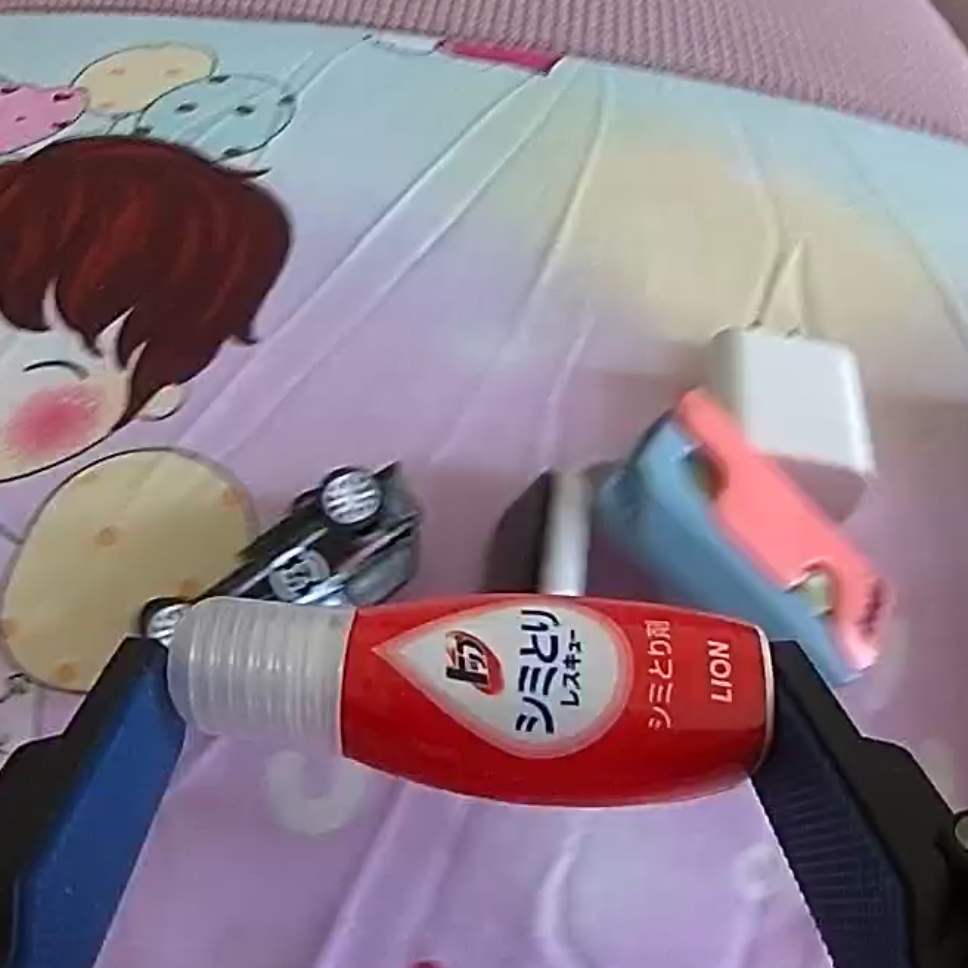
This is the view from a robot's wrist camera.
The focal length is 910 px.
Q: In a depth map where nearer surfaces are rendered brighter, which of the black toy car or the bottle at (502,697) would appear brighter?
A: The bottle.
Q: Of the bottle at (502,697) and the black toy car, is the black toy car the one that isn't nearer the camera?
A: Yes.
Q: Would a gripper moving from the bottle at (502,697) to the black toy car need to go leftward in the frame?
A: Yes.
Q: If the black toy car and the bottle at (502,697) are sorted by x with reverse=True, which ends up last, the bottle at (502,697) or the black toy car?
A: The black toy car.
